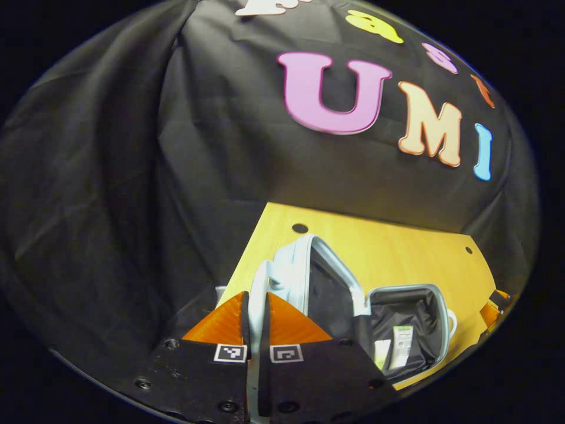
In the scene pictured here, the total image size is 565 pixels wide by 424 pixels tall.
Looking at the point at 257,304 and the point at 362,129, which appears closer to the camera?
the point at 257,304

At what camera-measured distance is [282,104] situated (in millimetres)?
484

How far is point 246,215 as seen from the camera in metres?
0.753

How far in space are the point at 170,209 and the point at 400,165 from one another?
847 millimetres

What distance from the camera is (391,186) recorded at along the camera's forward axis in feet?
1.954

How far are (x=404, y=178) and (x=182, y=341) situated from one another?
0.731 m

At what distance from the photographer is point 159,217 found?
575 millimetres

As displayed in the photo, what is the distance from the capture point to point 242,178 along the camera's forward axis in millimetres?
670

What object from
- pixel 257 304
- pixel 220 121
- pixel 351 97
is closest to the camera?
pixel 257 304

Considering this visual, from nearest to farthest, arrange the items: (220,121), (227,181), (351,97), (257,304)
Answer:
(257,304)
(351,97)
(220,121)
(227,181)

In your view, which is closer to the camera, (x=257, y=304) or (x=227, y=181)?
(x=257, y=304)

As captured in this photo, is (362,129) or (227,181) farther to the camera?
(227,181)

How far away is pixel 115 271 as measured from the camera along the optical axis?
364mm

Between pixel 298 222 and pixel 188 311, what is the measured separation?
73.3 cm

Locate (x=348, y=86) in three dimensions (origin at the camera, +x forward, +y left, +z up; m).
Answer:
(0.413, -0.207, 0.413)

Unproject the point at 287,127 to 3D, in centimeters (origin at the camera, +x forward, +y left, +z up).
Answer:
(53.2, -2.2, 29.6)

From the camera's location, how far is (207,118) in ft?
1.735

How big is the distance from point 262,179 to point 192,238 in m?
0.424

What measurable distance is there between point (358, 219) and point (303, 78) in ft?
2.018

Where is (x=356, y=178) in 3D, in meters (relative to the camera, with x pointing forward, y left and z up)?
(0.602, -0.255, 0.130)

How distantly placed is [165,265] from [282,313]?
0.713m

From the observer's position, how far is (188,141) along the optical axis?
1.794 ft

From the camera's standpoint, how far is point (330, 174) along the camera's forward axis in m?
0.610
